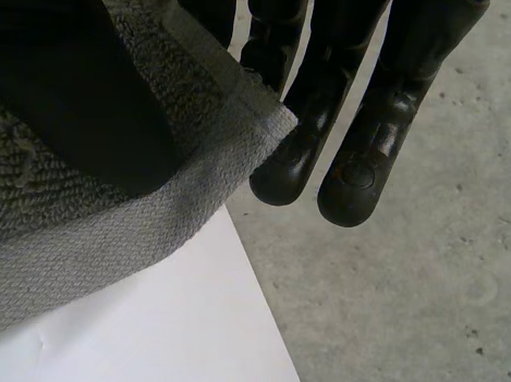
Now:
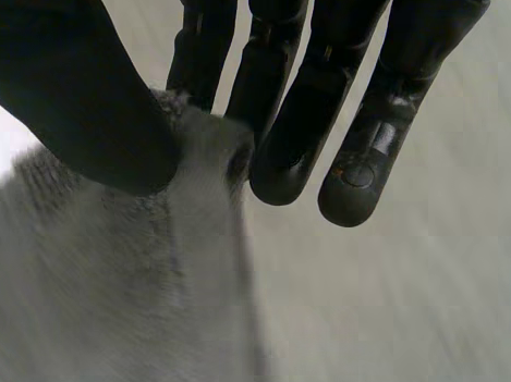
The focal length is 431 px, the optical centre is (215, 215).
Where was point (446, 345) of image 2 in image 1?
out of view
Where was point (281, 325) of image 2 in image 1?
[339, 306]
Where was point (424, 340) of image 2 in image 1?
[504, 360]
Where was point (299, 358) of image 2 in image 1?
[349, 347]
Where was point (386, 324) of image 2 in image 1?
[464, 332]
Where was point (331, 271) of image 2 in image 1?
[417, 257]
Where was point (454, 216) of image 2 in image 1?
out of view
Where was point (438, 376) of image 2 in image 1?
out of view
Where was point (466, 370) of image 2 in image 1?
out of view
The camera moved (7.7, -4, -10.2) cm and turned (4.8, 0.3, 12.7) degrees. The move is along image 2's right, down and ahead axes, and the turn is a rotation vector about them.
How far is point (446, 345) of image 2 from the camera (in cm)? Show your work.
Match in image 1: out of view, so can't triangulate
Depth ≈ 56.8 cm
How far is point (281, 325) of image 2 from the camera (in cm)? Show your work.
Match in image 1: (339, 306)
Lens distortion: small
Corrected for the turn = (339, 306) rotated by (-4.8, -0.3, -12.7) degrees = (360, 314)
Shift in x = 360 - 281 = 79 px
Pixels from centre = 360 - 215 = 145 px
Depth = (focal length · move right - pixels from centre · move ahead) / shift = (431 · 7.7 - 145 · (-10.2)) / 79 = (3318.7 - (-1479)) / 79 = 4797.7 / 79 = 60.7 cm
